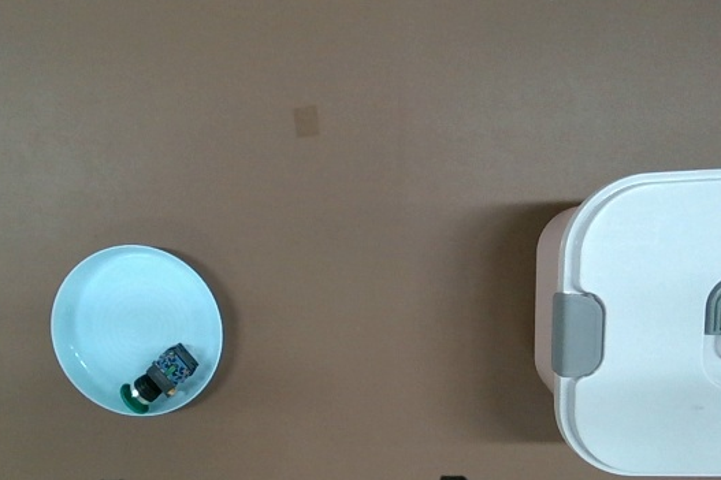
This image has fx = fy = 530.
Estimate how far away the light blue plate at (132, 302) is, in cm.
55.7
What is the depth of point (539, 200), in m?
0.537
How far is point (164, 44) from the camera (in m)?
0.535
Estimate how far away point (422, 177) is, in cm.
54.0
